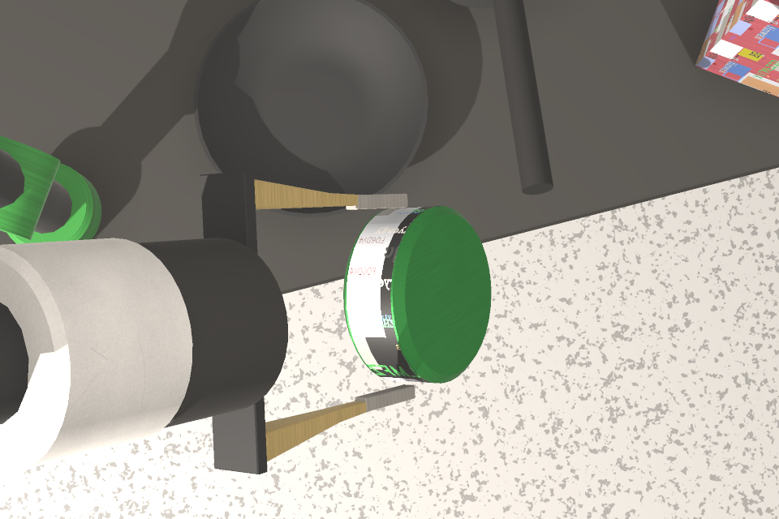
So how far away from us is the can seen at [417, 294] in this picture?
Roughly 21 inches.
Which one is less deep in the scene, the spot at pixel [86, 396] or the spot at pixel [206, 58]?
The spot at pixel [86, 396].
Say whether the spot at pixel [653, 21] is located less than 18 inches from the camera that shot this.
Nope.
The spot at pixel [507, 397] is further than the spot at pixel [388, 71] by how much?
Roughly 28 inches.
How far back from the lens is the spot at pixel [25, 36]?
Roughly 37 inches.
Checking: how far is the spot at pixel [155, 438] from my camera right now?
Roughly 64 inches.
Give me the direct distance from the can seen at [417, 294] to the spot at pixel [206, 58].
Roughly 17 inches.
